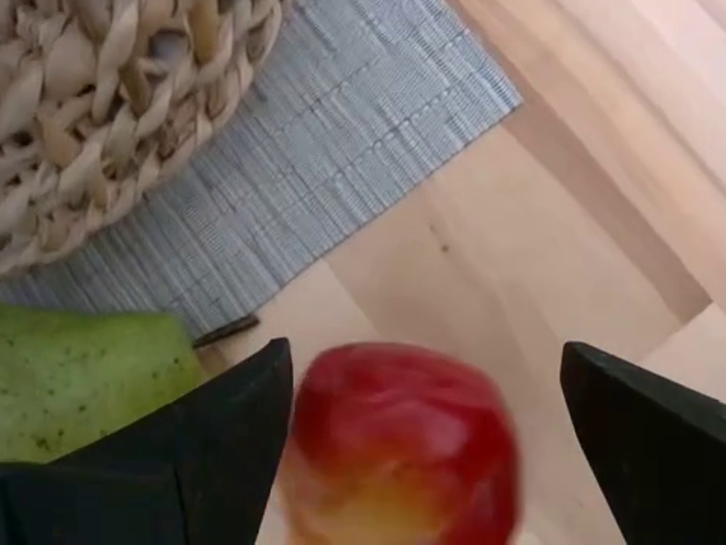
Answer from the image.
In this picture, how far from the camera is the red apple at <404, 442>? -> 10.7 centimeters
Which is the more distant of the green pear at <44, 379> and pixel <617, 424>? -> the green pear at <44, 379>
Pixel <250, 141> — depth? -> 16.7 centimeters
Check if pixel <539, 242> is closer to camera than pixel <274, 380>. Reply YES or NO. -> NO
Tell me how far it is between the green pear at <44, 379> and the red apple at <404, 442>. -> 8.7 centimeters
How far from the camera would you say pixel <162, 302> is? -> 16.4 centimeters
